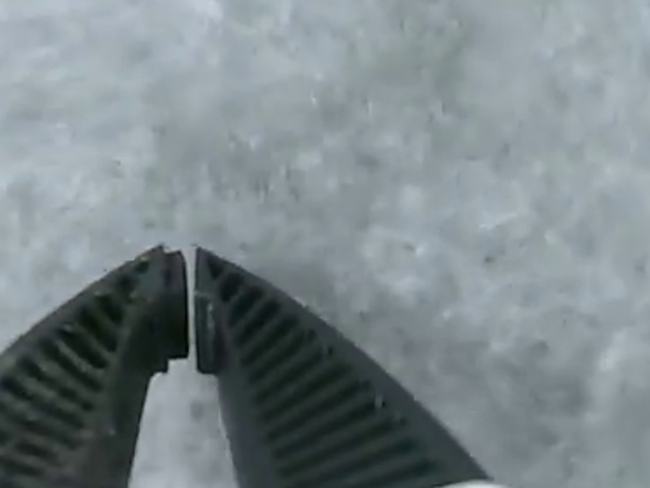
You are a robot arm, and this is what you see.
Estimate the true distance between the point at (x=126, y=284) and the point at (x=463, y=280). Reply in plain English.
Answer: Measured point to point, the point at (x=126, y=284) and the point at (x=463, y=280) are 61 mm apart.
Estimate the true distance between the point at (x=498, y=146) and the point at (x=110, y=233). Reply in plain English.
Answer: Measured point to point, the point at (x=498, y=146) and the point at (x=110, y=233) are 70 mm apart.
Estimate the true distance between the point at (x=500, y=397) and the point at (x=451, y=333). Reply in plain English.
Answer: Measured point to point, the point at (x=500, y=397) and the point at (x=451, y=333) are 14 mm apart.
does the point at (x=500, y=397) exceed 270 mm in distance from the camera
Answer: no
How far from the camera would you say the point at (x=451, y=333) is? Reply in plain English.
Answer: Seen from the camera, the point at (x=451, y=333) lies at a depth of 145 mm.
